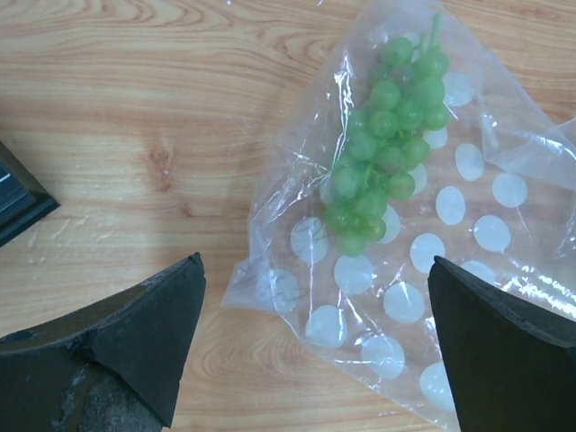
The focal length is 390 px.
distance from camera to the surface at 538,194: 31 cm
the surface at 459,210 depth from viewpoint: 29 cm
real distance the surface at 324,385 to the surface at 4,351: 23 cm
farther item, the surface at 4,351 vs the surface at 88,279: the surface at 88,279
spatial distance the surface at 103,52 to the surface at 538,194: 33 cm
